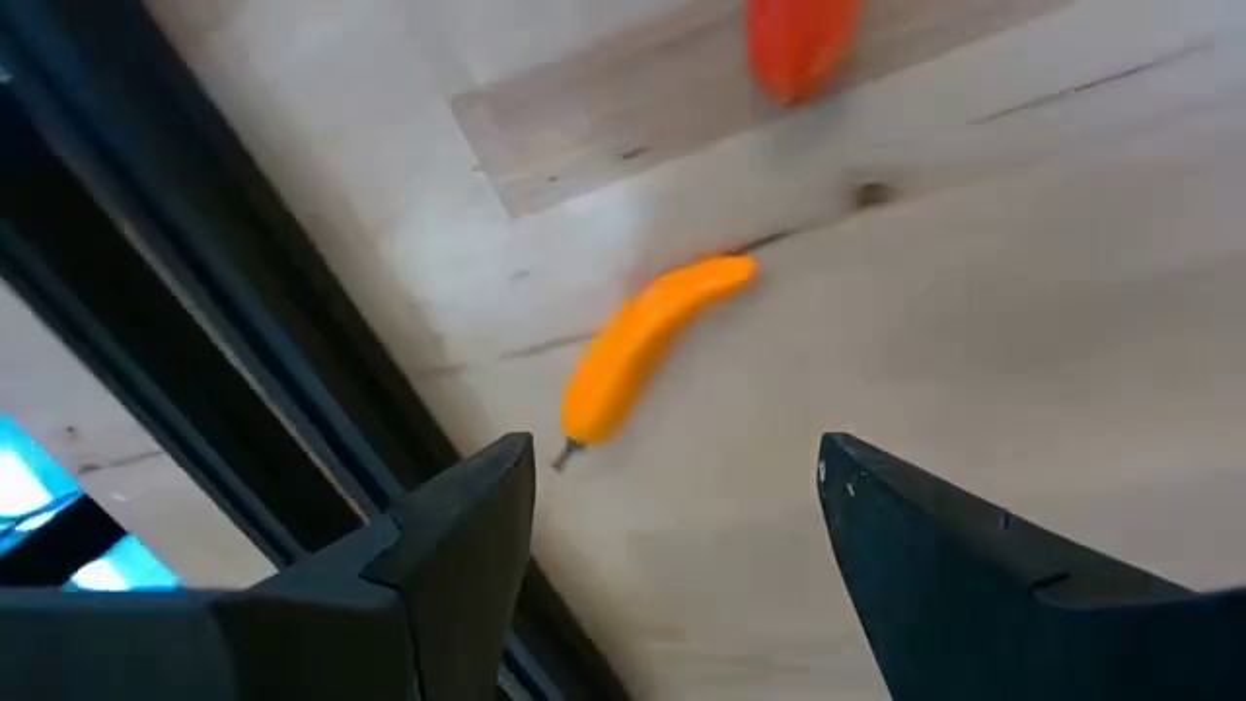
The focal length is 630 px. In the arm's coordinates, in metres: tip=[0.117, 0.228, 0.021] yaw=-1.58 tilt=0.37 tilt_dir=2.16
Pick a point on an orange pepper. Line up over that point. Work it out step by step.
Orange pepper: at (653, 351)
Going straight down, the gripper lands at: (720, 370)
Offset right in the picture ≈ -0.012 m
Offset up in the picture ≈ 0.008 m
Picture right, in the arm's axes = (cos(yaw), sin(yaw)) = (cos(-1.58), sin(-1.58)) = (-0.009, -1.000)
Picture up, in the arm's axes = (-sin(yaw), cos(yaw)) = (1.000, -0.009)
Move = offset right × picture right + offset up × picture up = -0.012 × (-0.009, -1.000) + 0.008 × (1.000, -0.009) = (0.008, 0.012) m
New position = tip + move = (0.117, 0.228) + (0.008, 0.012) = (0.125, 0.240) m
Length of the move = √(0.008² + 0.012²) = 0.014 m
Lined up before moving (within 0.02 m)? 0.014 < 0.02, so yes
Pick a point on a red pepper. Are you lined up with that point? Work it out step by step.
Red pepper: at (799, 39)
Going straight down, the gripper lands at: (720, 370)
Offset right in the picture ≈ 0.008 m
Offset up in the picture ≈ 0.065 m
Picture right, in the arm's axes = (cos(yaw), sin(yaw)) = (cos(-1.58), sin(-1.58)) = (-0.009, -1.000)
Picture up, in the arm's axes = (-sin(yaw), cos(yaw)) = (1.000, -0.009)
Move = offset right × picture right + offset up × picture up = 0.008 × (-0.009, -1.000) + 0.065 × (1.000, -0.009) = (0.065, -0.009) m
New position = tip + move = (0.117, 0.228) + (0.065, -0.009) = (0.182, 0.219) m
Length of the move = √(0.065² + (-0.009)²) = 0.066 m
Lined up (within 0.02 m)? 0.066 ≥ 0.02, so no
